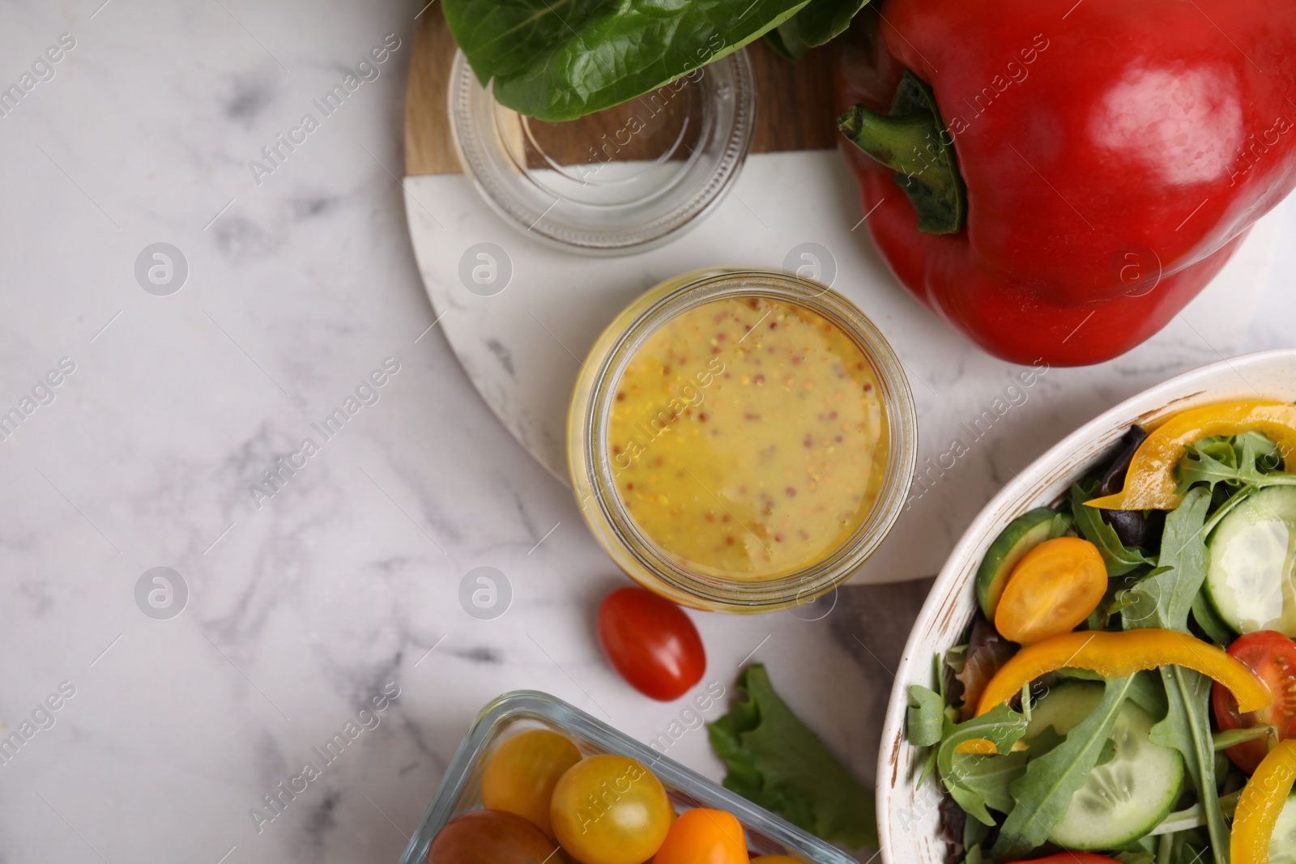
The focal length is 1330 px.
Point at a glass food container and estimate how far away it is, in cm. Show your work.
Pixel: (604, 469)
Edges: (568, 461), (915, 425)
Size in pixels = sqrt((915 - 568)^2 + (461 - 425)^2) = 349 px
Real size: about 8.4 cm
Distance = focal length * real size / size in pixels = 1330 * 8.4 / 349 = 32.0 cm
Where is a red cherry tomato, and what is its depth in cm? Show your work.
Pixel: (651, 643)
Edges: (608, 595), (690, 687)
Size in pixels = sqrt((690 - 608)^2 + (687 - 595)^2) = 123 px
Real size: about 3.2 cm
Distance = focal length * real size / size in pixels = 1330 * 3.2 / 123 = 34.6 cm
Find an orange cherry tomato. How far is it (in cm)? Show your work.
Pixel: (1051, 591)
Edges: (1002, 634), (1097, 550)
Size in pixels = sqrt((1097 - 1002)^2 + (634 - 550)^2) = 127 px
Real size: about 3.0 cm
Distance = focal length * real size / size in pixels = 1330 * 3.0 / 127 = 31.4 cm
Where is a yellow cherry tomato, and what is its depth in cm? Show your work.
Pixel: (528, 775)
Edges: (503, 810), (556, 732)
Size in pixels = sqrt((556 - 503)^2 + (810 - 732)^2) = 94 px
Real size: about 2.2 cm
Distance = focal length * real size / size in pixels = 1330 * 2.2 / 94 = 31.1 cm
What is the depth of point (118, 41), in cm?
34.8
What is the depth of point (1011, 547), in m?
0.32
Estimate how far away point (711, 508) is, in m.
0.32
